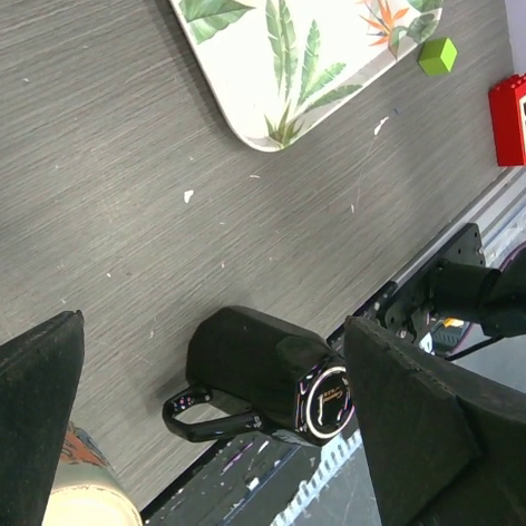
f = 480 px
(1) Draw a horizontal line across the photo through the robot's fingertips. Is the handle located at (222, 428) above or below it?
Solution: Below
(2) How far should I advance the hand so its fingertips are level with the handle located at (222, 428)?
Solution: 3.5 centimetres
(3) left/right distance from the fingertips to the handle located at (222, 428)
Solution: 0.4 centimetres right
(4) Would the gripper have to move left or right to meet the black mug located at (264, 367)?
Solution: Right
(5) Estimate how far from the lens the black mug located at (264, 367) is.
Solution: 31.4 centimetres
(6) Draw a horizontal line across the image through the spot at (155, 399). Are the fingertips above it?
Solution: Yes
